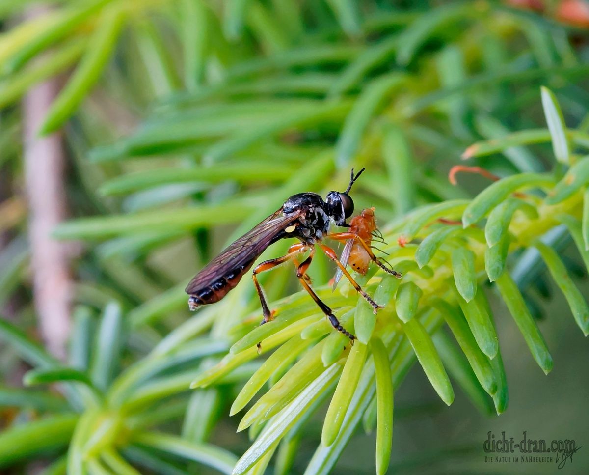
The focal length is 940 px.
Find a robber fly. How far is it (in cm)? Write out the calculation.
Location: (280, 227)
Opposite edges: (186, 292), (348, 225)
Apparent size = sqrt((348 - 186)**2 + (292 - 225)**2) = 175 px
Physical size ~ 1.1 cm
Depth = focal length * physical size / apparent size = 940 * 1.1 / 175 = 5.9 cm
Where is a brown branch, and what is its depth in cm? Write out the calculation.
Location: (46, 218)
Opposite edges: (32, 11), (58, 357)
Apparent size = sqrt((58 - 32)**2 + (357 - 11)**2) = 347 px
Physical size ~ 2.9 cm
Depth = focal length * physical size / apparent size = 940 * 2.9 / 347 = 7.9 cm
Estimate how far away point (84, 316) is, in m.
0.064
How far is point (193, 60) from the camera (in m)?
0.067
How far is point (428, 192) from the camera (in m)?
0.063
